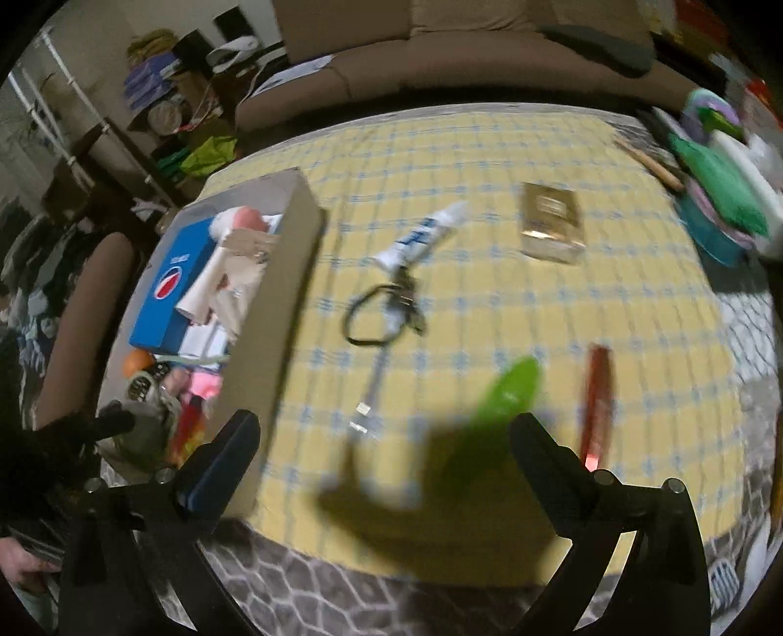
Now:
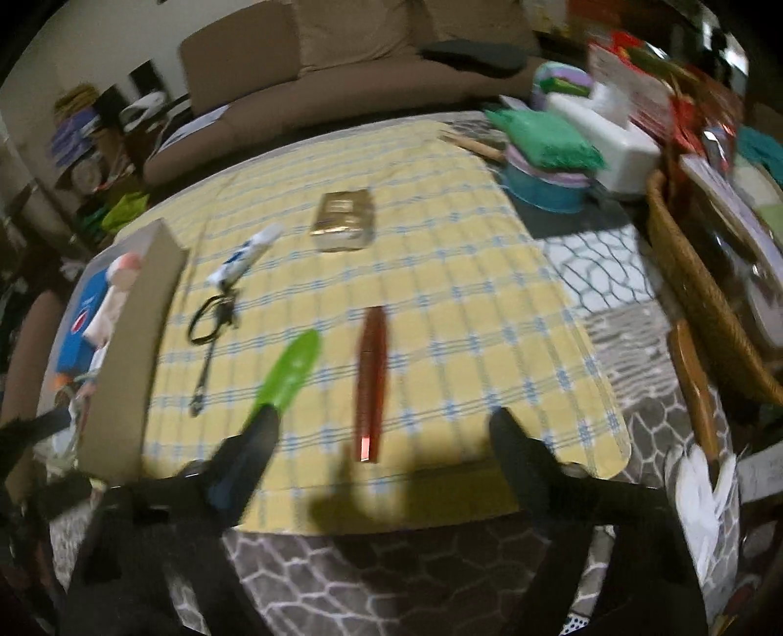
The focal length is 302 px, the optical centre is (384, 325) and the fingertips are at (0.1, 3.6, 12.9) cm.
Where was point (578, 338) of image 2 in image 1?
[733, 407]
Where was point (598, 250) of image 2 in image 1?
[749, 316]
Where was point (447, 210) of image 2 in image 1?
[646, 239]
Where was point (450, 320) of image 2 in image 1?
[658, 373]
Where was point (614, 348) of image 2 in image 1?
[750, 419]
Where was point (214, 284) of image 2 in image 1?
[383, 267]
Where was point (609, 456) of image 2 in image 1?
[727, 516]
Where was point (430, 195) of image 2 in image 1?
[626, 215]
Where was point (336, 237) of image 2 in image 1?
[554, 245]
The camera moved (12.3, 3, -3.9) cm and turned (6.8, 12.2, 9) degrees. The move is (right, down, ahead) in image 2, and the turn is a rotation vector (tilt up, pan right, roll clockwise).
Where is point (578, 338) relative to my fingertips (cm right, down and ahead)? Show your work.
Same point in image 1: (733, 407)
Lens distortion: too large to triangulate
Depth ≈ 20.1 cm
Right of the camera ≈ 15.2 cm
Down from the camera ≈ 1.1 cm
Offset = (right, down, depth) − fingertips = (15.2, 1.1, 20.1) − (0.1, 3.6, 12.9) = (15.1, -2.5, 7.2) cm
If I closed now, would that point be between the fingertips? no
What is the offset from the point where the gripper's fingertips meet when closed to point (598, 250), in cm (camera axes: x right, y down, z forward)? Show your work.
Same point in image 1: (749, 316)
Lens distortion: too large to triangulate
Depth ≈ 24.3 cm
Right of the camera ≈ 21.8 cm
Down from the camera ≈ -7.6 cm
Offset = (right, down, depth) − fingertips = (21.8, -7.6, 24.3) − (0.1, 3.6, 12.9) = (21.7, -11.2, 11.4) cm
If I closed now, would that point be between the fingertips? no
